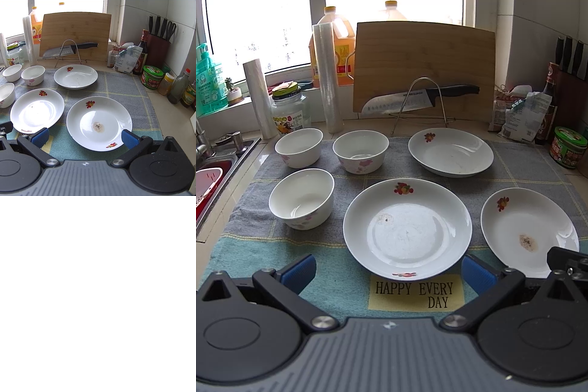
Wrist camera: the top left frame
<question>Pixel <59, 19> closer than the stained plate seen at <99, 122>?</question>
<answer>No.</answer>
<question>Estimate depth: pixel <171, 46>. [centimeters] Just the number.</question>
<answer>44.2</answer>
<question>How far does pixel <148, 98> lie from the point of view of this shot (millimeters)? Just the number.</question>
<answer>433</answer>
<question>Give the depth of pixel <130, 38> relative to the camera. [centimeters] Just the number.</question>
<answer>53.7</answer>
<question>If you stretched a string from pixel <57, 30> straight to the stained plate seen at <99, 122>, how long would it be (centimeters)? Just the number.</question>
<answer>48.2</answer>
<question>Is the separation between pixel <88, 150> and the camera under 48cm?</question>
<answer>Yes.</answer>
